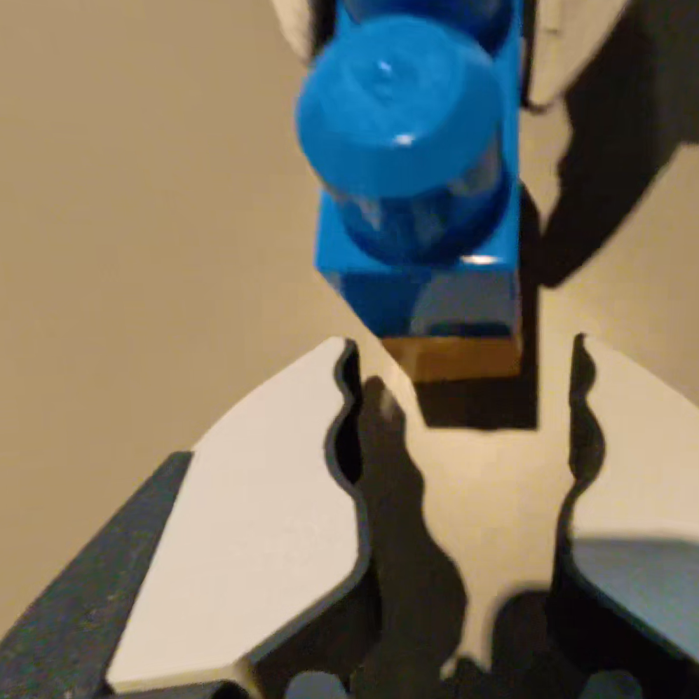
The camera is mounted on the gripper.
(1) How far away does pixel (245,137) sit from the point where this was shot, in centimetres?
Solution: 20.0 cm
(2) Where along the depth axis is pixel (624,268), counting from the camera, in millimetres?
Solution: 151 mm
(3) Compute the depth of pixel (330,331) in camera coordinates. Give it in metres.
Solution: 0.173 m
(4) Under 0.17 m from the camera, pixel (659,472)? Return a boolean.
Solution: true
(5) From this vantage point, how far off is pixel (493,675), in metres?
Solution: 0.133 m
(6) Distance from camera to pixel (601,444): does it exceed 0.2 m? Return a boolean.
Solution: false
